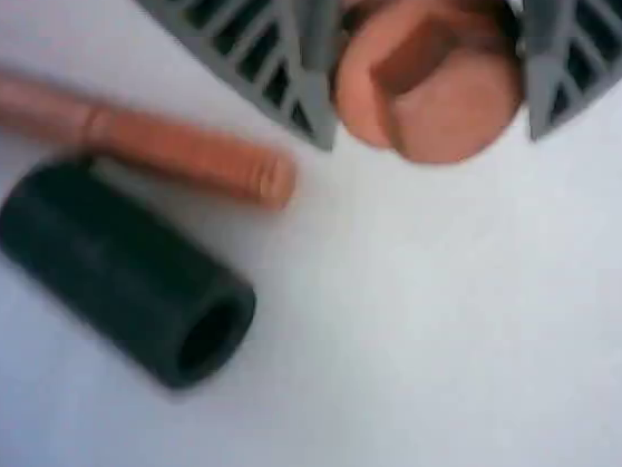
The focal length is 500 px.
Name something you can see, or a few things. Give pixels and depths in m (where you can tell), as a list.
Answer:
- white sheet [469,356]: 0.183 m
- loose sleeve [125,283]
- loose bolt [136,133]: 0.154 m
- gripped bolt [425,77]

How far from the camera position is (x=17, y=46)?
153 mm

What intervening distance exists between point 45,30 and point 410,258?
136 millimetres

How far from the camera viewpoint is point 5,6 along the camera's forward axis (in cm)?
15.1

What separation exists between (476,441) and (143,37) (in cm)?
18.1

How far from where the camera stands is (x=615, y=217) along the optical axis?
0.605 feet

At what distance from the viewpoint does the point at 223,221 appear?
0.168m

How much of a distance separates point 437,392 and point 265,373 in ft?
0.205

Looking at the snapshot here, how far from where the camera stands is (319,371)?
0.577 feet

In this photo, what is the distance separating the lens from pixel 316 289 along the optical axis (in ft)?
0.568

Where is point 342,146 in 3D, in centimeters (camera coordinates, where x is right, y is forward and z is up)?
(1.1, 17.0, 2.9)

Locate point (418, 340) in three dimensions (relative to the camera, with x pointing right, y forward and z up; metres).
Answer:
(0.039, 0.179, -0.038)

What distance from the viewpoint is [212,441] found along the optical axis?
17.4 cm

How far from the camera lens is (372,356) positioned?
178 millimetres
